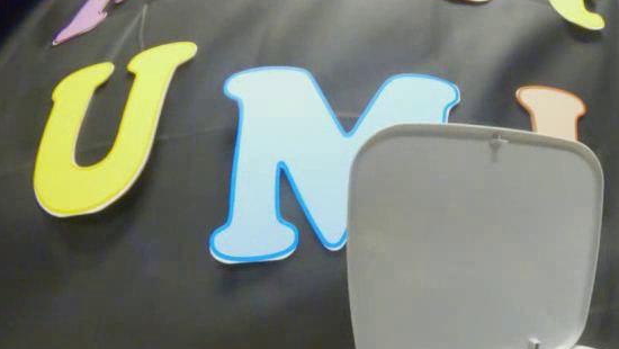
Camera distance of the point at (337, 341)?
48.1cm.

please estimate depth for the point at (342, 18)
62.1cm.

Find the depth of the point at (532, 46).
63.6cm.

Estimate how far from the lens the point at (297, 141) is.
55.0cm.

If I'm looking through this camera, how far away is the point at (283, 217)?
52.5cm.

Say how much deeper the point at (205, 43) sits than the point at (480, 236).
38.5cm.

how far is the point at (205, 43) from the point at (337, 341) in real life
61.0cm.

